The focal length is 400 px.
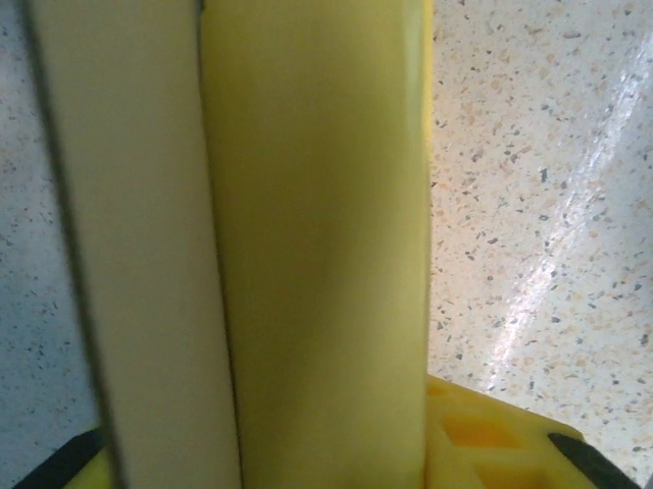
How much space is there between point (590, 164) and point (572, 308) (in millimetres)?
62

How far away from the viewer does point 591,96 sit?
157 mm

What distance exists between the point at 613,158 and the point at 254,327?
0.170m

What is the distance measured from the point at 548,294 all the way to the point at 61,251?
0.240 meters

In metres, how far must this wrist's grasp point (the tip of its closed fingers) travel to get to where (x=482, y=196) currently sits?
0.116

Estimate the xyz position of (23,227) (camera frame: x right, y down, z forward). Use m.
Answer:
(-0.160, -0.009, 0.208)

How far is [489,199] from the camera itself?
171 mm

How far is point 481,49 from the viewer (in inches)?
6.30

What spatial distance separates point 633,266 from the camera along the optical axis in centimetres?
16.7

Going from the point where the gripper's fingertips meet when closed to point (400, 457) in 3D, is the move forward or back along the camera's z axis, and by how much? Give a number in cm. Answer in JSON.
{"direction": "back", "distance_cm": 3.3}

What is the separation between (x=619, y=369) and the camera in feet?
0.578

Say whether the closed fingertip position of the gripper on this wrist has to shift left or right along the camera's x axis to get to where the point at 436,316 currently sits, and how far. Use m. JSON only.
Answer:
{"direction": "right", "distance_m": 0.050}

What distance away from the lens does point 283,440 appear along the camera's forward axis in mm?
60

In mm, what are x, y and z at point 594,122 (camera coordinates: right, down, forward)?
(108, -49, 159)

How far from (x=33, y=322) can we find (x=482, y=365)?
23.9 centimetres

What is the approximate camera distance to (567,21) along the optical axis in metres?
0.153

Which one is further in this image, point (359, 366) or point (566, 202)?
point (566, 202)

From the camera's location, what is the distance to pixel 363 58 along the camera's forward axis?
5.1 cm

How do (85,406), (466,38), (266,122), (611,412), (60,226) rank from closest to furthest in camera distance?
(266,122), (466,38), (611,412), (60,226), (85,406)

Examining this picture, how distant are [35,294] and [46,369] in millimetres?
44

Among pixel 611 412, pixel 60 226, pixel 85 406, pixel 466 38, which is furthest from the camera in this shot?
pixel 85 406

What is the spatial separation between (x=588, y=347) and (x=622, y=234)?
5.2 cm

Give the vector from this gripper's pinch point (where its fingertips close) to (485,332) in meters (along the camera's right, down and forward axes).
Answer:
(0.072, 0.007, 0.089)

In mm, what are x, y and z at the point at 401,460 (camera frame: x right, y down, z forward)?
(11, 33, 60)

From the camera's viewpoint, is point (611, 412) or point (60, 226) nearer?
point (611, 412)

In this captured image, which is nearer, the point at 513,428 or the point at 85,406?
the point at 513,428

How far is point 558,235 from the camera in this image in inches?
6.66
